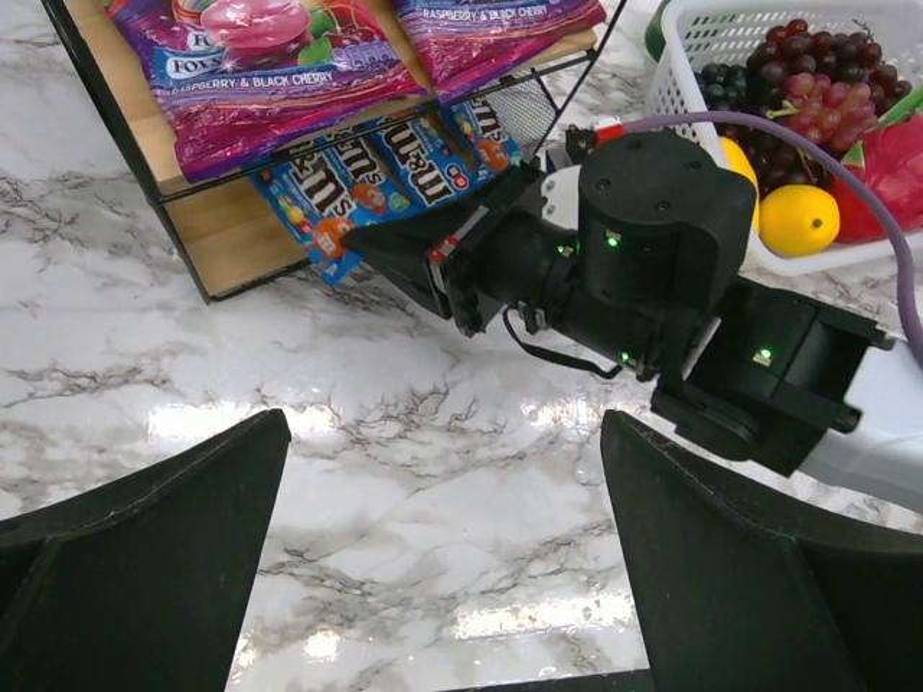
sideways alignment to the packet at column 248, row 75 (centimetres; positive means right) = -9.9
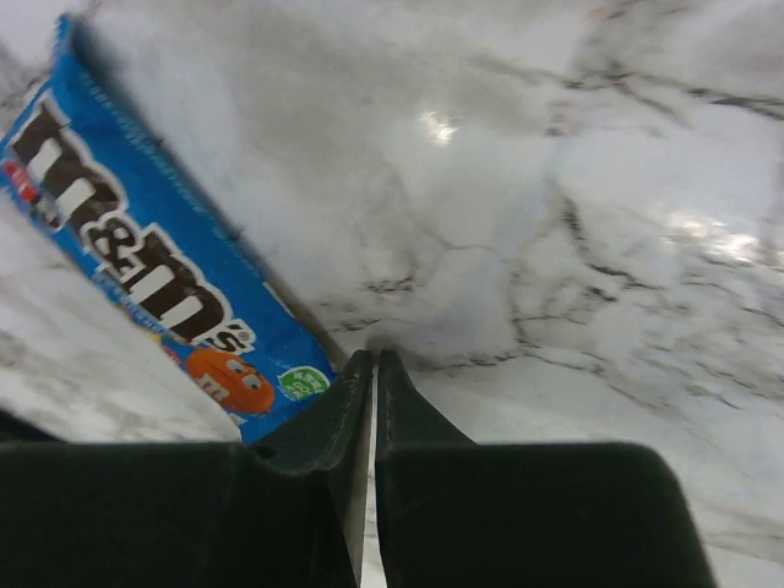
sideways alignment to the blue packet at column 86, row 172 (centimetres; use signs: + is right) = -7.3
